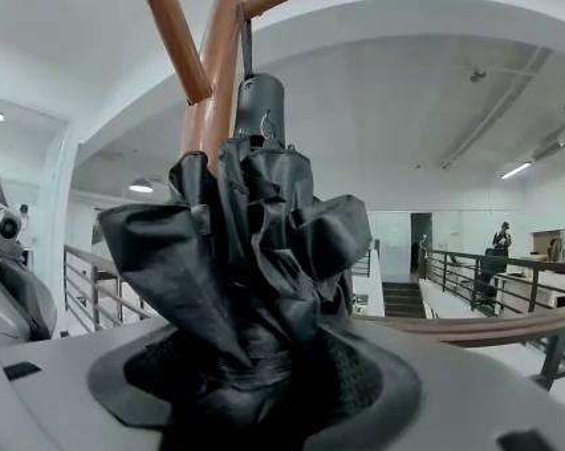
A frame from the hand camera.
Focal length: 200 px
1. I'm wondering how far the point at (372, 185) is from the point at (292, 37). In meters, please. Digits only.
4.93
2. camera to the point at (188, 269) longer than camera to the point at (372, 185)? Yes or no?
no
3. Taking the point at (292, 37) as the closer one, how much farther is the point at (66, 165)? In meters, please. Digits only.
0.53
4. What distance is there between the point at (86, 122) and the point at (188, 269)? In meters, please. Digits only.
2.92
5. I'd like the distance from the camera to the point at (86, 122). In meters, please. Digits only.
1.51
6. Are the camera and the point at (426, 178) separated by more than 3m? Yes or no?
yes
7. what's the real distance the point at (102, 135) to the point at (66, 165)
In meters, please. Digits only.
0.53
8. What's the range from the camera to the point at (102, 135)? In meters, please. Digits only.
1.52
